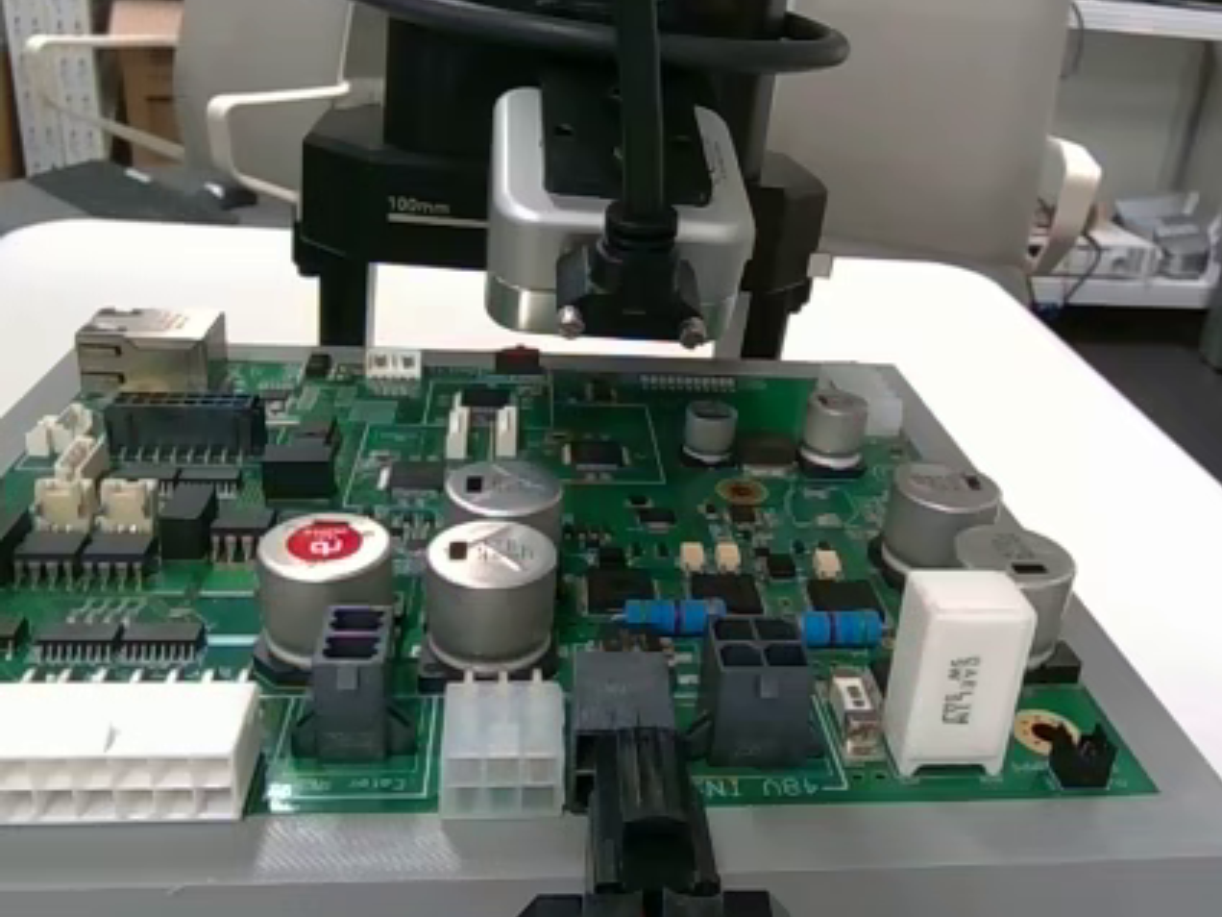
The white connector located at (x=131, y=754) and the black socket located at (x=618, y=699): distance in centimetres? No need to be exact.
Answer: 6
